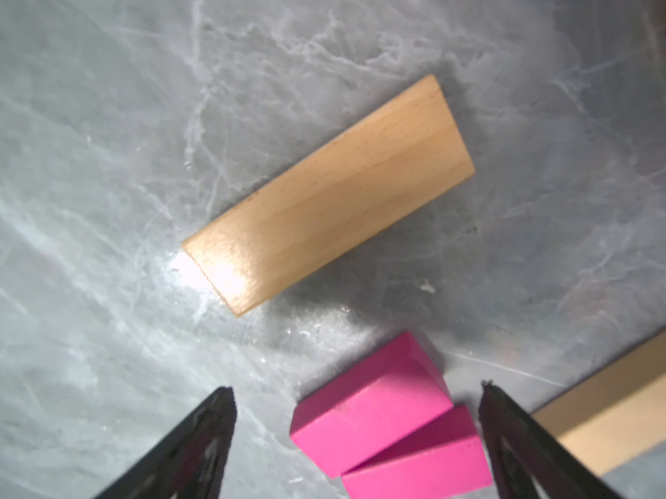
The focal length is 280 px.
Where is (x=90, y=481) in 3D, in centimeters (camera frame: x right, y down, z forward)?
(-11.7, 10.4, 14.3)

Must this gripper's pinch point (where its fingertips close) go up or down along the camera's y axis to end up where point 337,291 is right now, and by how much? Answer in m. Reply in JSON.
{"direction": "up", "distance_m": 0.034}

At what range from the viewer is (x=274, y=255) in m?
0.092

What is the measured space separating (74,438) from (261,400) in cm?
8.9

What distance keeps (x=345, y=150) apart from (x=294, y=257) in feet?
0.115

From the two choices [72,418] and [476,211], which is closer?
[476,211]

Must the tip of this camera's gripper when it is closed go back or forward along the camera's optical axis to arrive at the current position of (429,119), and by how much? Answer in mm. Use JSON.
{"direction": "back", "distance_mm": 19}

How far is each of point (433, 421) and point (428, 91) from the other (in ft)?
0.400

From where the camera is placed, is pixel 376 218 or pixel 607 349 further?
pixel 607 349

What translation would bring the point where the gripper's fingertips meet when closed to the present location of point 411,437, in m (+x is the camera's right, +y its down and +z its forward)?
(0.029, 0.027, 0.025)

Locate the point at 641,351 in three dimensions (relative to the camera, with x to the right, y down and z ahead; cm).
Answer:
(12.7, 3.9, 11.0)

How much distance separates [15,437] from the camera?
0.135m

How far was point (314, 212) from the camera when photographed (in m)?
0.087

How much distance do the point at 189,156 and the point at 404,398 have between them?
0.368 ft

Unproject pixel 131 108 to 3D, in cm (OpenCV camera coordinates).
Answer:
(-6.5, -4.3, 9.3)

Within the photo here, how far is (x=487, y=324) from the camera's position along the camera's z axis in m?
0.111

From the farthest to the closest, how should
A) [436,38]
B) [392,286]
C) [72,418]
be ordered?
[72,418] → [392,286] → [436,38]

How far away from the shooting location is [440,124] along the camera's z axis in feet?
0.254

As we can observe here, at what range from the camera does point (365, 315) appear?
0.368 feet

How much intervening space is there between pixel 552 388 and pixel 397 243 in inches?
3.74

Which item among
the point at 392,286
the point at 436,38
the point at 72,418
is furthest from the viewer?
the point at 72,418

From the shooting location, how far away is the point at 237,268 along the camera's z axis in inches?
3.65

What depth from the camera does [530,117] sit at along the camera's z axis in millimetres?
88

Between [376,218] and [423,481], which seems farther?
[423,481]

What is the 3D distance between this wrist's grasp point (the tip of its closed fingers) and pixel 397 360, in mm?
24

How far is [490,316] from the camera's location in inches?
4.33

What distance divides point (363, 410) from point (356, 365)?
0.61 inches
